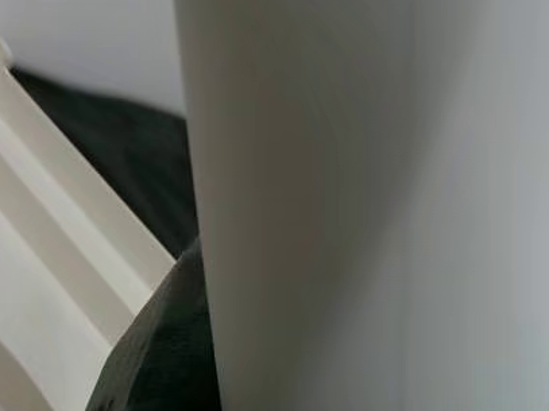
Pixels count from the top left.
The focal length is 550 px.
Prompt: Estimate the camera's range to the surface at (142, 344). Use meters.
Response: Approx. 0.064 m.

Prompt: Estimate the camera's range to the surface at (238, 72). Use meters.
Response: Approx. 0.056 m.

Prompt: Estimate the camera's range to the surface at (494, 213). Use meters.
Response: Approx. 0.056 m.

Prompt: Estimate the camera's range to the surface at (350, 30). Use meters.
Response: Approx. 0.051 m.

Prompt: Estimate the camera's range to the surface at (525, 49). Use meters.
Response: Approx. 0.051 m.

